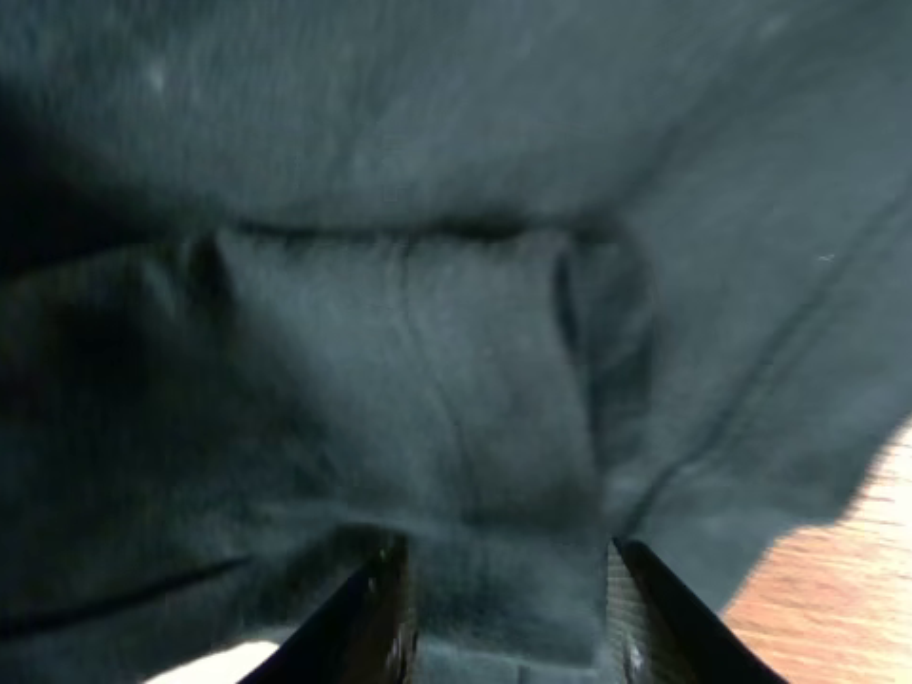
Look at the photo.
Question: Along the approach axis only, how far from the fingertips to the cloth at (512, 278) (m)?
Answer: The cloth at (512, 278) is 0.014 m ahead.

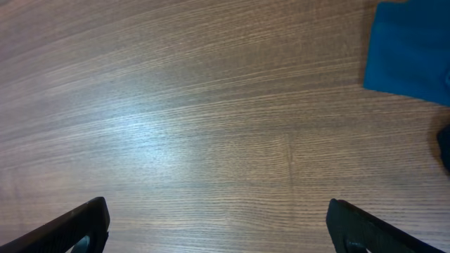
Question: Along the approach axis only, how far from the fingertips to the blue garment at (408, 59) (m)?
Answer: The blue garment at (408, 59) is 0.139 m ahead.

